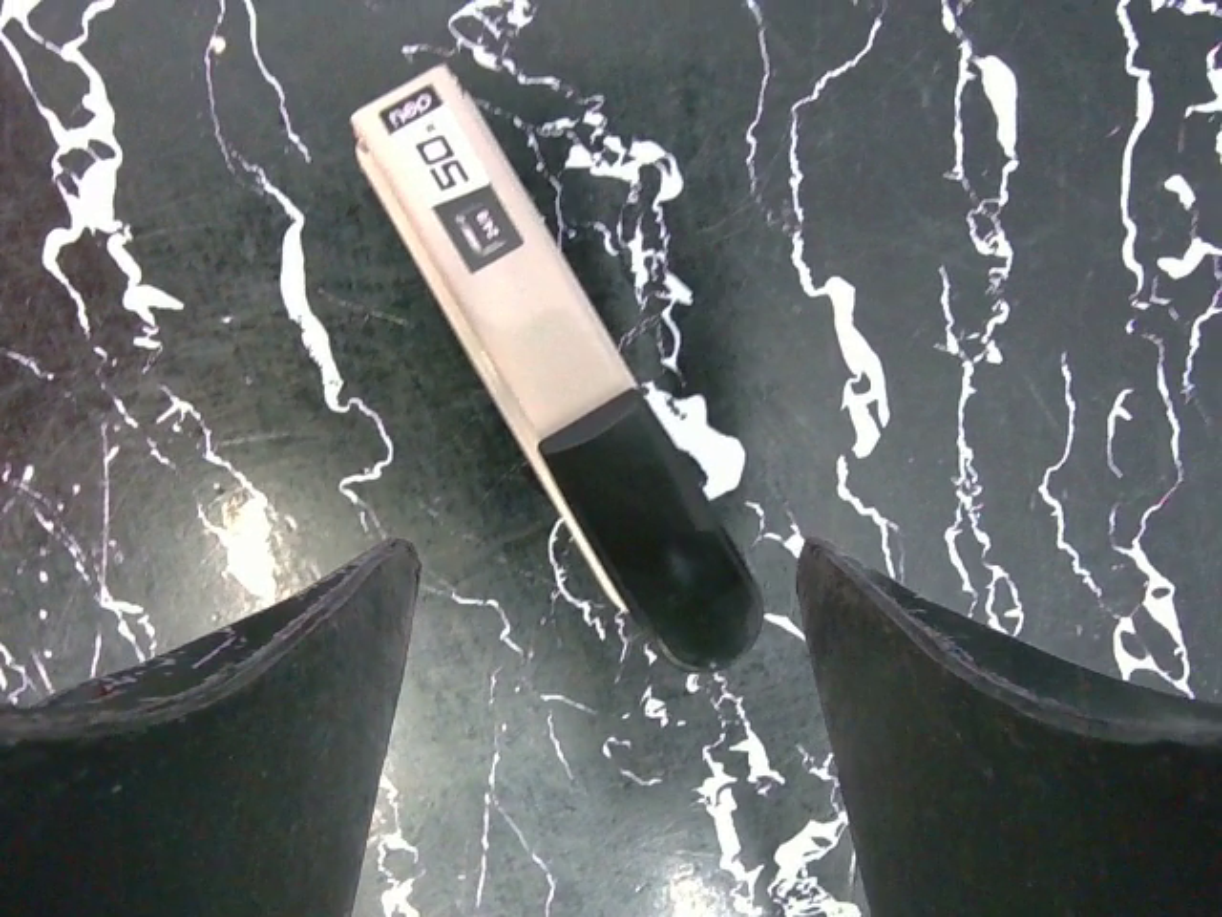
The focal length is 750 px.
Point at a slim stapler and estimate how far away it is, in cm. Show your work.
Position in the image: (554, 365)
Endpoints: (390, 93), (726, 662)
Apparent span = sqrt((726 - 390)^2 + (662 - 93)^2) = 661 px
True span: about 14.5 cm
Distance from the camera = focal length * true span / apparent span = 750 * 14.5 / 661 = 16.5 cm
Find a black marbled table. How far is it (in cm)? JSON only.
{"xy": [993, 287], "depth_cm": 21.9}
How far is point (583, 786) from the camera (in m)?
0.231
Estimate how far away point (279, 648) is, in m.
0.091
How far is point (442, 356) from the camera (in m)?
0.201
